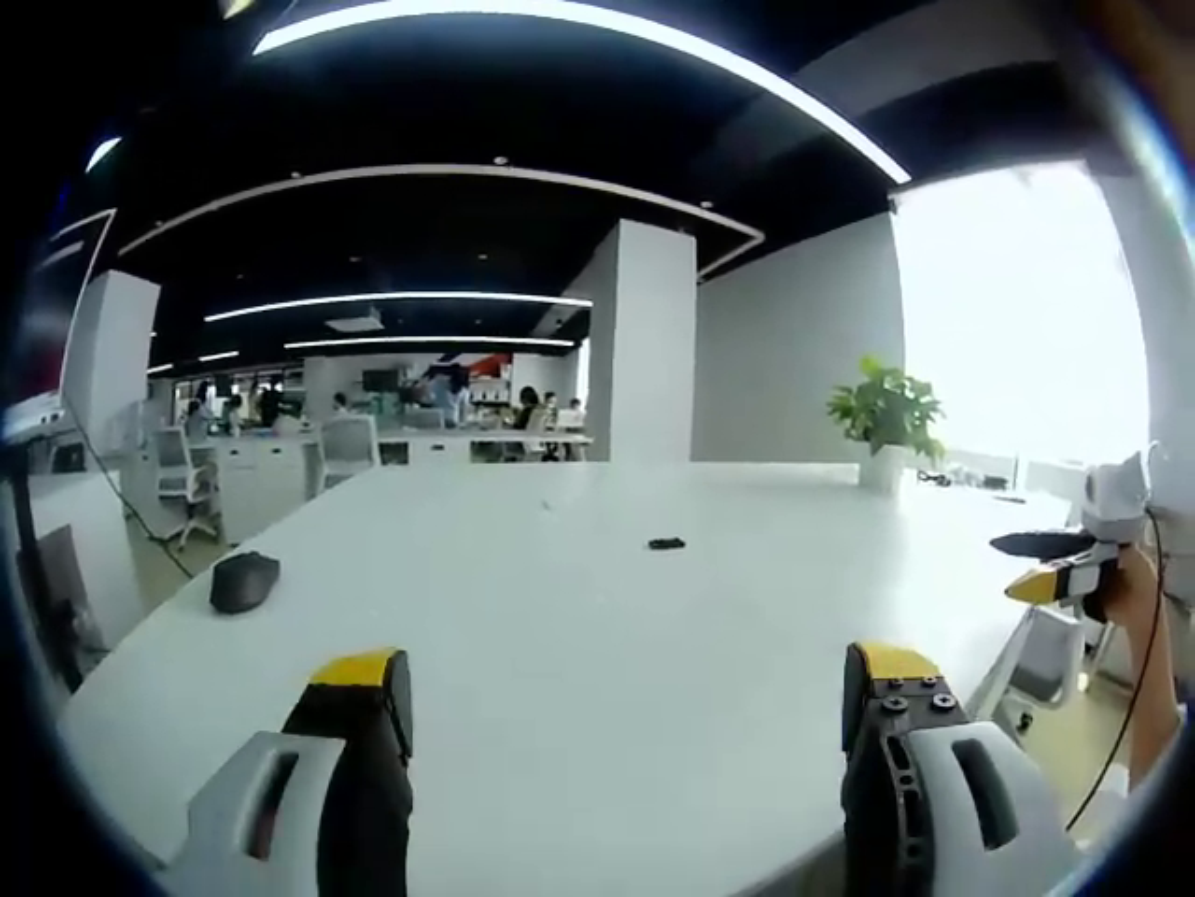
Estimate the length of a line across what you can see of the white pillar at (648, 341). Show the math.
Physical size: about 90.1 cm
Edge pixels: (590, 341), (693, 341)
Size in pixels = 693 - 590 = 103 px
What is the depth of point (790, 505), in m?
0.679
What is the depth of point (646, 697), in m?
0.188
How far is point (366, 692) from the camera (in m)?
0.068
